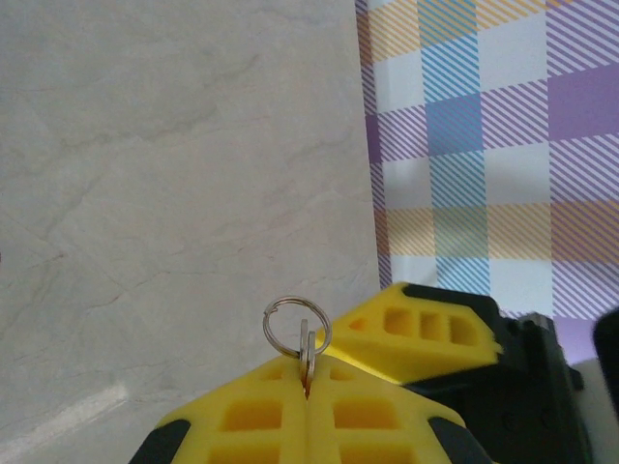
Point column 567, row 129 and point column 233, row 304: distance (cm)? 51.4 centimeters
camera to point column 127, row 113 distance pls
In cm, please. 31.5 centimeters
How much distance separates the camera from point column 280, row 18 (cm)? 46.3 centimeters
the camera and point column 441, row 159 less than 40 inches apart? yep
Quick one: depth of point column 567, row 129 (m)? 0.529 meters
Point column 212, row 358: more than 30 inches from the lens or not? nope
